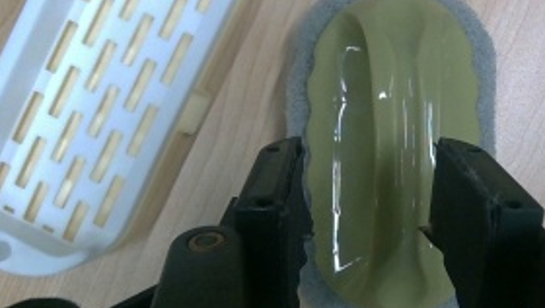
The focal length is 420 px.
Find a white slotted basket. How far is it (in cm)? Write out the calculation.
Location: (98, 80)
Edges: (7, 41), (174, 125)
Apparent span = sqrt((174 - 7)^2 + (125 - 41)^2) = 187 px
Actual span: about 7.0 cm
Distance from the camera = focal length * actual span / apparent span = 420 * 7.0 / 187 = 15.7 cm
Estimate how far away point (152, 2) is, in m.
0.169
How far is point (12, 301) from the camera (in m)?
0.185
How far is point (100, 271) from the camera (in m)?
0.184
